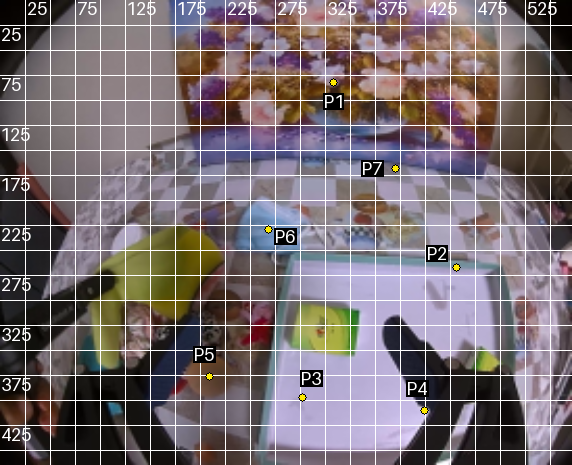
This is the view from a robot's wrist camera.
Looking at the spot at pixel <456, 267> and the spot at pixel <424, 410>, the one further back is the spot at pixel <456, 267>.
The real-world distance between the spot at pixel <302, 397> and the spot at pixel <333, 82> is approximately 41.9 centimetres.
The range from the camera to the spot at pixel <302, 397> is 18.7 centimetres.
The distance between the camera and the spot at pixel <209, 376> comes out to 18.3 centimetres.
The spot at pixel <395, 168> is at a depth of 32.9 centimetres.
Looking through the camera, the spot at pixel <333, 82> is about 26.1 centimetres away.
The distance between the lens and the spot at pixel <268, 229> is 26.7 centimetres.
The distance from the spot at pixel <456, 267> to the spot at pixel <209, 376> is 30.4 centimetres.
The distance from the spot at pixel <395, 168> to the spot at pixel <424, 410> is 36.0 centimetres.
